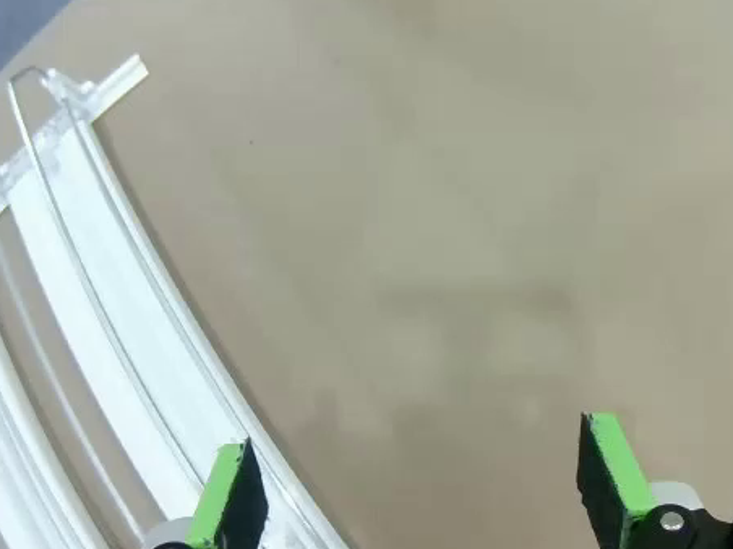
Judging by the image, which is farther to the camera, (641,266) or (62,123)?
(62,123)

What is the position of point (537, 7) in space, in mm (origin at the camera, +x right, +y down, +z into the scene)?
(81, -130, 255)

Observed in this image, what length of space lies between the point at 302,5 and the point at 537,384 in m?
0.216

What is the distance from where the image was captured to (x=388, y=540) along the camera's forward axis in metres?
0.237

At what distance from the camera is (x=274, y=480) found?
0.801 ft

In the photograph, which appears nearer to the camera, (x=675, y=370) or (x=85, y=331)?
(x=675, y=370)

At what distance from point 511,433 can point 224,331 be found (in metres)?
0.135

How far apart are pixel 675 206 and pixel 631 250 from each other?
0.029 m

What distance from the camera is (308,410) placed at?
0.822ft

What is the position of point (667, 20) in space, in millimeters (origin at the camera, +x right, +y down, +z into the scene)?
(145, -126, 242)

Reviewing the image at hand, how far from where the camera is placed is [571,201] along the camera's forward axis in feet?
0.789

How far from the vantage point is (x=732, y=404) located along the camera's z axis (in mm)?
215

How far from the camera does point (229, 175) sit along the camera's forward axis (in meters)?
0.272

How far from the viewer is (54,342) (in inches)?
10.94

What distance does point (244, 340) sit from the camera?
10.23 inches

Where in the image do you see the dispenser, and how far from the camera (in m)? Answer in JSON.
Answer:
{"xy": [51, 282], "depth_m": 0.282}

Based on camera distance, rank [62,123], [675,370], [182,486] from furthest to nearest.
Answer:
[62,123], [182,486], [675,370]

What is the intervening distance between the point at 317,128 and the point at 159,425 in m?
0.157
